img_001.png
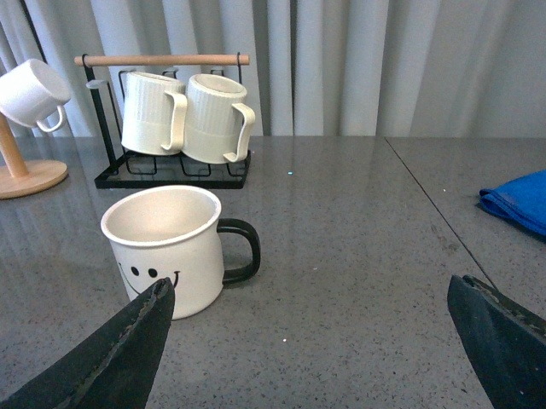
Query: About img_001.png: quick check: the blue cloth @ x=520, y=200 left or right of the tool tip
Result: right
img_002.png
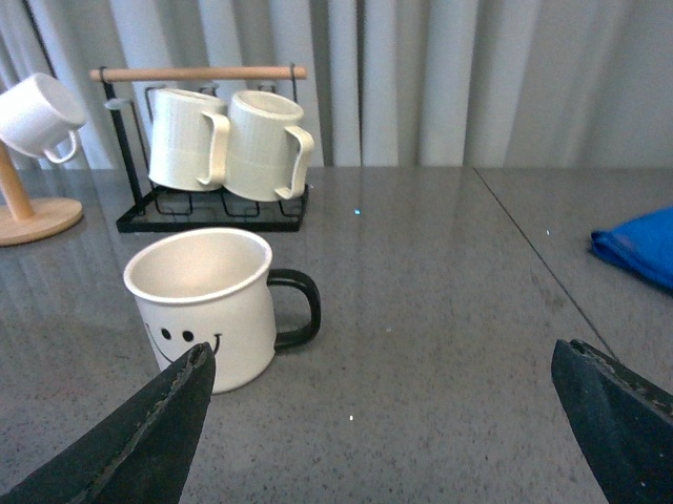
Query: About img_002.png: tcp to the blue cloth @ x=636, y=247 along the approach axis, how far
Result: approximately 0.294 meters
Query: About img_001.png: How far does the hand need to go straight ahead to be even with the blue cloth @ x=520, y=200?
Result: approximately 0.295 meters
